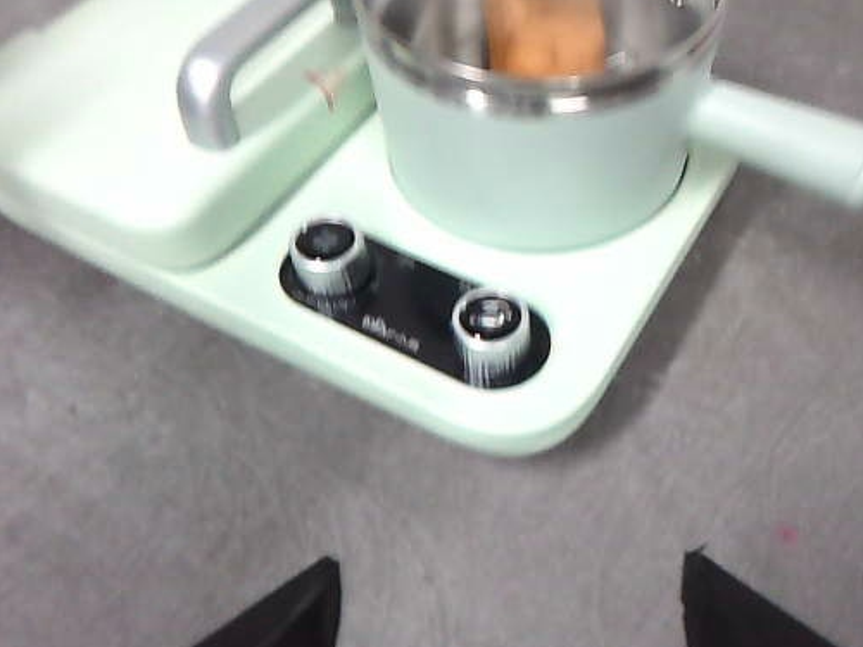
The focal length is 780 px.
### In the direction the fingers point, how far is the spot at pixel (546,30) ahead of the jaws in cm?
25.7

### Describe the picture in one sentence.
A mint-green cooking appliance with two silver knobs sits on a grey surface, holding a matching pot with something orange inside, while two dark gripper tips show at the bottom edge.

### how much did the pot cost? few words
Can't tell from a photo.

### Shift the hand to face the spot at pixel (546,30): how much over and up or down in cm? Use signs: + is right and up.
1.6, 9.6

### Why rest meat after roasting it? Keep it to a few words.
So it keeps its juices.

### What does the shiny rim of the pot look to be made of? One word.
Metal

